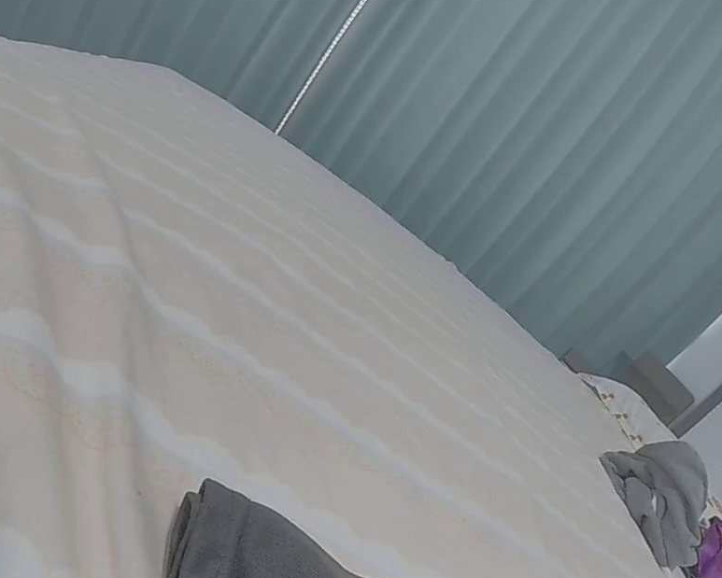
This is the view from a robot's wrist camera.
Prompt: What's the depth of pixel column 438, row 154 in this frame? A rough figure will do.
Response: 1.6 m.

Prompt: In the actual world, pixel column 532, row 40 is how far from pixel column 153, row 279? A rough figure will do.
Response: approx 1.6 m

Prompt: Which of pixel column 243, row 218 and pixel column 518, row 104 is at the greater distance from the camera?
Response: Pixel column 518, row 104 sits farther back.

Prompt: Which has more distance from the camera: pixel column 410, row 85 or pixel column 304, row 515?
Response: It would be pixel column 410, row 85.

